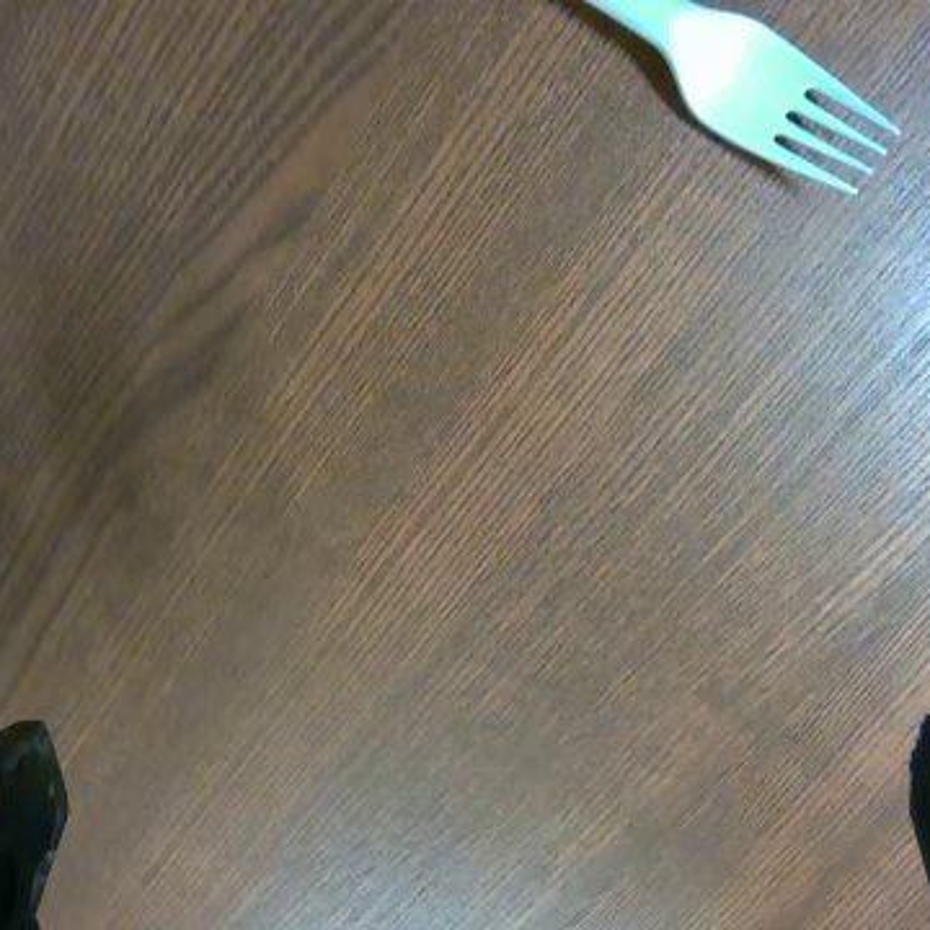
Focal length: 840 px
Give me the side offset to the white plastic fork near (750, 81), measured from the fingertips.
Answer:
About 0.069 metres to the right.
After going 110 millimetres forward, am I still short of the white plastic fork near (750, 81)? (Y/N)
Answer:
Y
